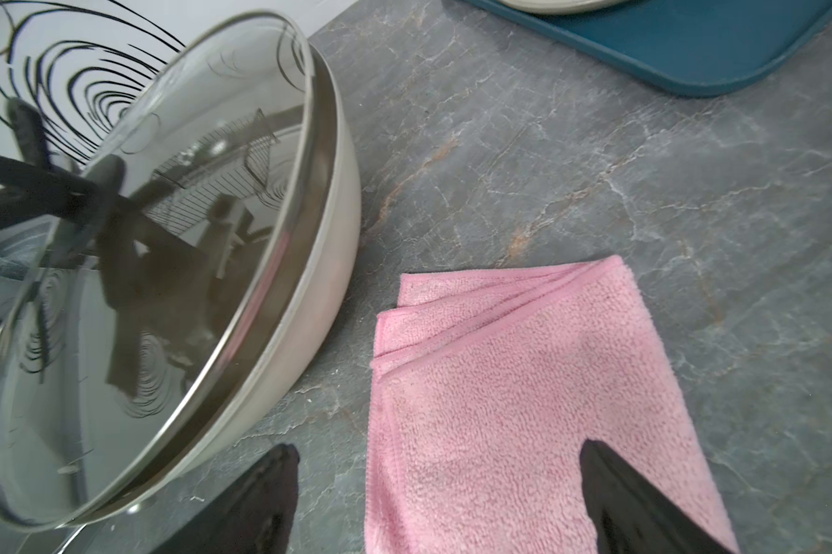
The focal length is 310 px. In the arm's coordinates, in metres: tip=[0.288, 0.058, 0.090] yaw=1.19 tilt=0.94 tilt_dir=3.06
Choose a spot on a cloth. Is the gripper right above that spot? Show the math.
Cloth: at (509, 389)
Spot straight below the gripper: (497, 447)
Gap right in the picture ≈ 0.008 m
Gap up in the picture ≈ 0.025 m
Picture right, in the arm's axes = (cos(yaw), sin(yaw)) = (cos(1.19), sin(1.19)) = (0.372, 0.928)
Picture up, in the arm's axes = (-sin(yaw), cos(yaw)) = (-0.928, 0.372)
Move = gap right · picture right + gap up · picture up = 0.008 · (0.372, 0.928) + 0.025 · (-0.928, 0.372) = (-0.020, 0.017) m
Target = tip + move = (0.288, 0.058) + (-0.020, 0.017) = (0.268, 0.075) m
Length of the move = √((-0.020)² + 0.017²) = 0.026 m
Lined up (within 0.02 m)? 0.026 ≥ 0.02, so no
